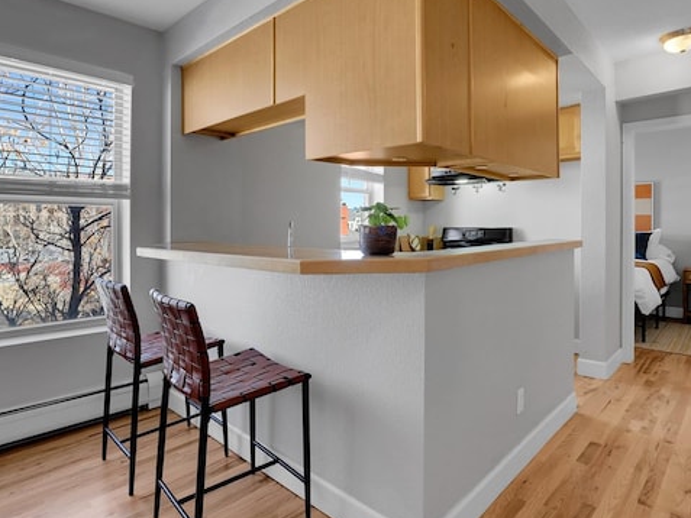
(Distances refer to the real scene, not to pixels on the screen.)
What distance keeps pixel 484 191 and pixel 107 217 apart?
390 centimetres

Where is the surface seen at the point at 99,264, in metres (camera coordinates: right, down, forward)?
(-1.63, 0.03, 2.90)

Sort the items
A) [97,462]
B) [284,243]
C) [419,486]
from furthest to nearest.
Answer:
1. [284,243]
2. [97,462]
3. [419,486]

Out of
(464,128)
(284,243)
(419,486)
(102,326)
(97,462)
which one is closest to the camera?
(419,486)

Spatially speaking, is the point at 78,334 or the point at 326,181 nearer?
the point at 78,334

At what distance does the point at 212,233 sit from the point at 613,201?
3226 mm

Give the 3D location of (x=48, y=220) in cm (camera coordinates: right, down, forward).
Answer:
(-182, -24, 265)

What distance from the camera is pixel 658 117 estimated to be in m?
3.95

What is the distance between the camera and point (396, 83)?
1.70m

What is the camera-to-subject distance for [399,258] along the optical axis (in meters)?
1.63

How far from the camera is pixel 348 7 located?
184 cm

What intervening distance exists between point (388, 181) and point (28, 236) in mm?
3603

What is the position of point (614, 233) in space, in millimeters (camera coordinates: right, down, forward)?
(2243, -219, 3881)

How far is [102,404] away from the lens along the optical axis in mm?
2830

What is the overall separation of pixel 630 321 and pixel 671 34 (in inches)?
93.9

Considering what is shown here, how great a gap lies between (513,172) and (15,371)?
3203mm

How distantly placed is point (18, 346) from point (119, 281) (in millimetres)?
670

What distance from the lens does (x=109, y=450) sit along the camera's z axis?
8.17 ft

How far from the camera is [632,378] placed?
3.77 meters

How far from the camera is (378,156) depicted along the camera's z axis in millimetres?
2089

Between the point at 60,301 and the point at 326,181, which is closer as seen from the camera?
the point at 60,301

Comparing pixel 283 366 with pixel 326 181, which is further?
pixel 326 181

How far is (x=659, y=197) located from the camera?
6.30 meters
